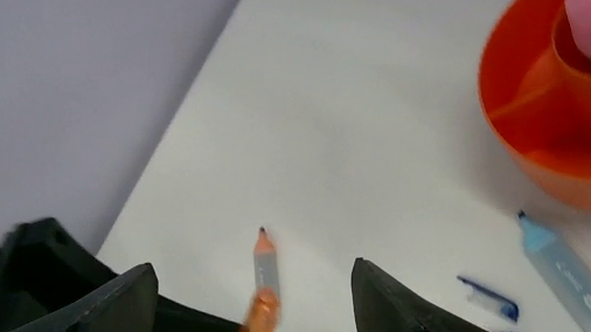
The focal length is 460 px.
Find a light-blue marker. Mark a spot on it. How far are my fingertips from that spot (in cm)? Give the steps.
Where the fingertips would meet: at (253, 272), depth ≈ 14.9 cm
Light-blue marker: at (579, 291), depth ≈ 28.5 cm
Ahead = object depth - fingertip depth = 28.5 - 14.9 = 13.6 cm
Right of the fingertips ≈ 19.9 cm
Down from the fingertips ≈ 3.0 cm
Distance = sqrt(ahead^2 + right^2 + down^2) = sqrt(13.6^2 + 19.9^2 + 3.0^2) = 24.3 cm
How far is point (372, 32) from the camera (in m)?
0.465
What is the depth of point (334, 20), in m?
0.502
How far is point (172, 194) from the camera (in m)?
0.603
